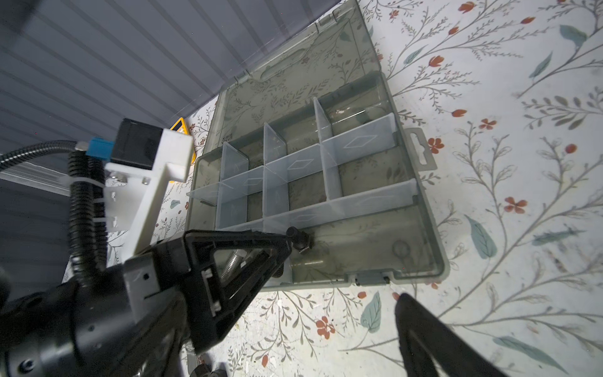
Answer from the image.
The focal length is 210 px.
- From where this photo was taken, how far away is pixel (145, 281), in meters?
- ~0.111 meters
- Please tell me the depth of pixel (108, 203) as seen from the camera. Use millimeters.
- ~143 millimeters
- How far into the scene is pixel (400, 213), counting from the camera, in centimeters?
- ~21.3 centimeters
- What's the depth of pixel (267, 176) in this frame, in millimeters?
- ~250 millimeters
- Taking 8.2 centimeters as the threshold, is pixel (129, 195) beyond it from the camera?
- yes
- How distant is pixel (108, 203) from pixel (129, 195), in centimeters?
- ~1.3 centimeters
